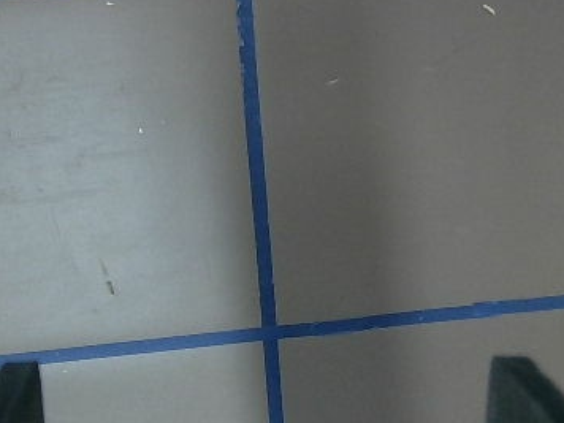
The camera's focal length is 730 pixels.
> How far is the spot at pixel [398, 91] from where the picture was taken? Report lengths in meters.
I'd say 0.473 m.
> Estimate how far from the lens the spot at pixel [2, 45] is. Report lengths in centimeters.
About 43.3 cm from the camera.
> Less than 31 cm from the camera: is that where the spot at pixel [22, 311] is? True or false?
False.
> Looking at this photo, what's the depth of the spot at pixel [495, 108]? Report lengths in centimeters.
It's about 48.2 cm away.
